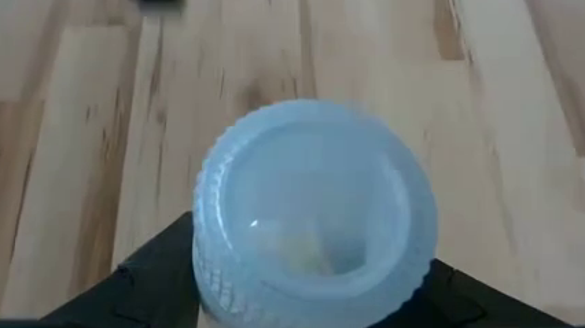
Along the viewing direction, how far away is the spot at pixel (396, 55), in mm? 247
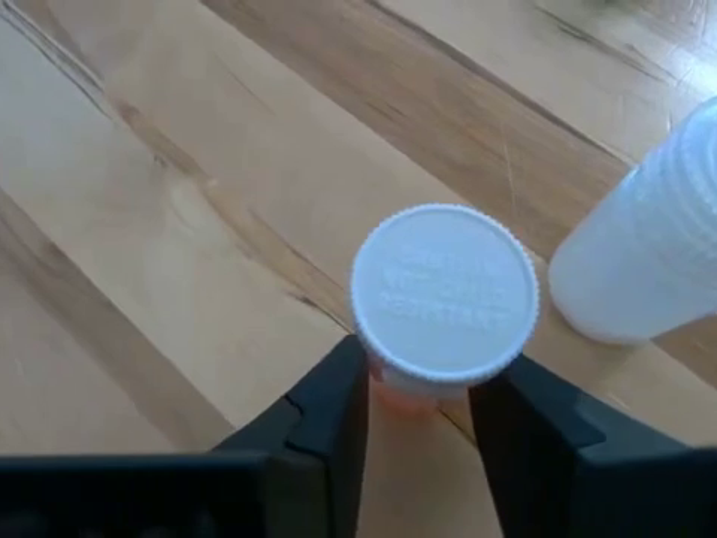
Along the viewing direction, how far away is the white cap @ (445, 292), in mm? 67
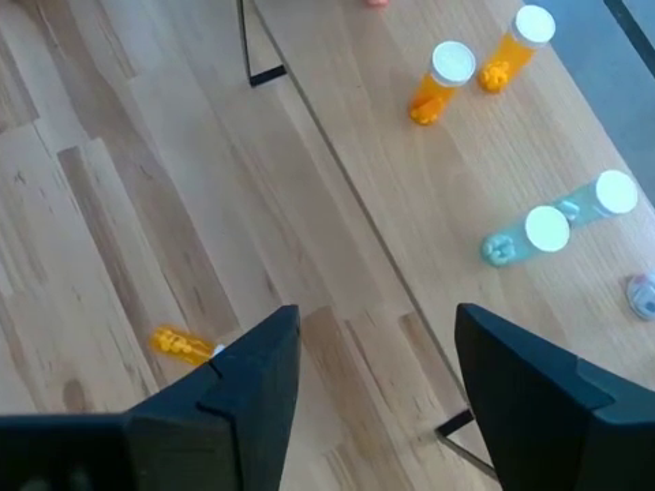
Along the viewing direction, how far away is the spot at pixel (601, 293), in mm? 302
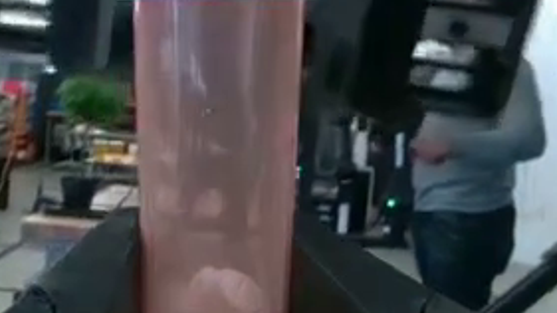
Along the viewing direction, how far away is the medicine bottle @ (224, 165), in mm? 85
